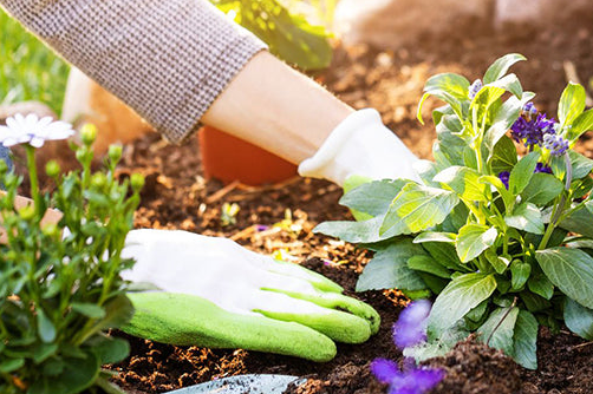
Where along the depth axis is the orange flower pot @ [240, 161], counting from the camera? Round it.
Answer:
Approximately 1.7 m
